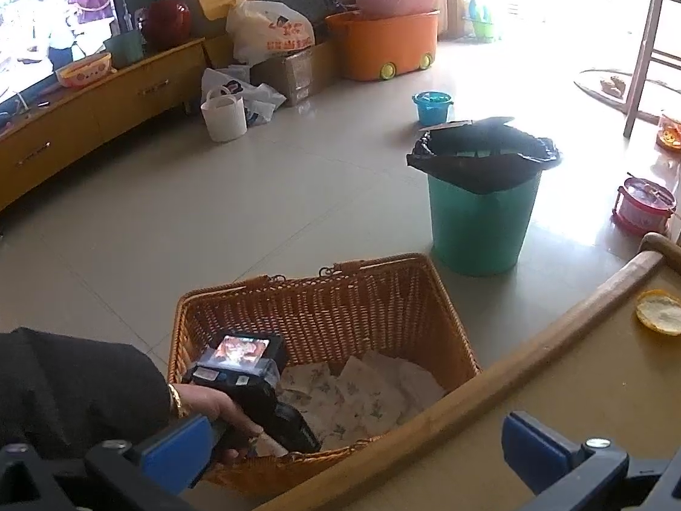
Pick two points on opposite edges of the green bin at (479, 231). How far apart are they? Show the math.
Real size ≈ 20.2 cm
Edge pixels: (431, 226), (529, 223)
Size in pixels = sqrt((529 - 431)^2 + (226 - 223)^2) = 98 px
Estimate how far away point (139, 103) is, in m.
1.428
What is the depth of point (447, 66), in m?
2.015
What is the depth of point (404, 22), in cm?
169.7
